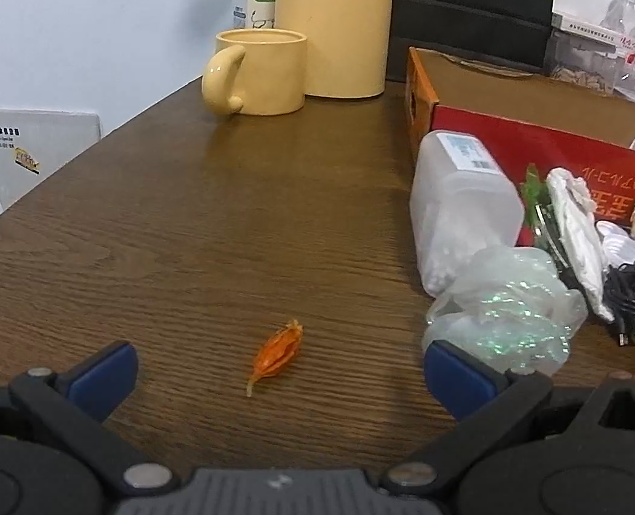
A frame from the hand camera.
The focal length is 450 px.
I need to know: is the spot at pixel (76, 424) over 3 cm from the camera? Yes
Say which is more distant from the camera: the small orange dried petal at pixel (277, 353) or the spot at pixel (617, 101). the spot at pixel (617, 101)
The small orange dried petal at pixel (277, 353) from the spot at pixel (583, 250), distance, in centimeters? That's roughly 16.9 cm.
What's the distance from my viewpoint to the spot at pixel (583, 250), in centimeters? 21.5 cm.
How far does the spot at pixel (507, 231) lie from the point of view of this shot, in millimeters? It's roughly 205 mm from the lens.
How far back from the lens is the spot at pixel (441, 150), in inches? 9.1 in, roughly.
